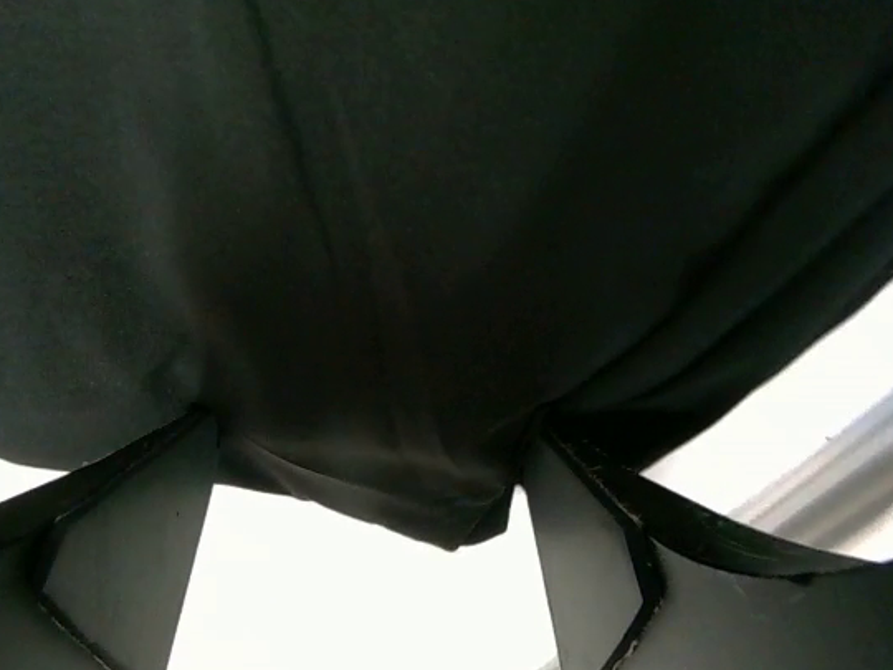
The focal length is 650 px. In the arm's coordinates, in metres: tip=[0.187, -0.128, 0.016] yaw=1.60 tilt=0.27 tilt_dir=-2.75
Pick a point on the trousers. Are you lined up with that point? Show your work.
Trousers: pixel (402, 201)
Where the gripper would land: (366, 428)
Gap right in the picture ≈ 0.009 m
Gap up in the picture ≈ 0.057 m
Picture right, in the arm's axes = (cos(yaw), sin(yaw)) = (cos(1.60), sin(1.60)) = (-0.029, 1.000)
Picture up, in the arm's axes = (-sin(yaw), cos(yaw)) = (-1.000, -0.029)
Move = gap right × picture right + gap up × picture up = 0.009 × (-0.029, 1.000) + 0.057 × (-1.000, -0.029) = (-0.057, 0.007) m
Target = tip + move = (0.187, -0.128) + (-0.057, 0.007) = (0.130, -0.121) m
Distance to move = √((-0.057)² + 0.007²) = 0.057 m
Lined up (within 0.02 m)? 0.057 ≥ 0.02, so no
